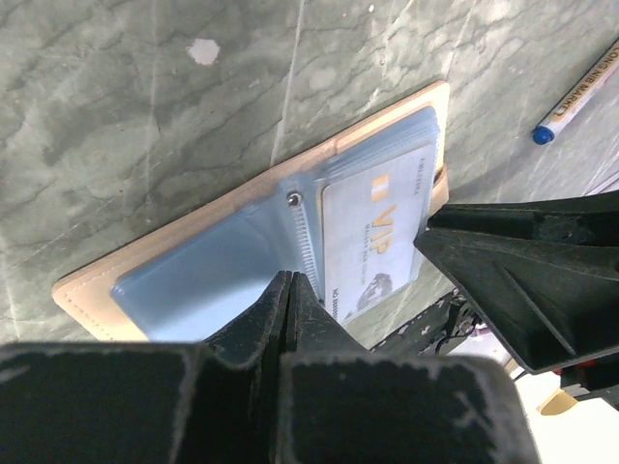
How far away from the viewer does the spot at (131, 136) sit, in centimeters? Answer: 9.8 cm.
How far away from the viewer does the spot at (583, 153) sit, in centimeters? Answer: 30.0 cm.
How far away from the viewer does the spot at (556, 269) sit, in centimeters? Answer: 15.1 cm.
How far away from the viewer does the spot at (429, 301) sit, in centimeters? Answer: 29.0 cm.
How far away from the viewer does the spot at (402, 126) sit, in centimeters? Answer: 14.7 cm.
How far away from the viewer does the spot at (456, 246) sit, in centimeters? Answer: 17.3 cm.
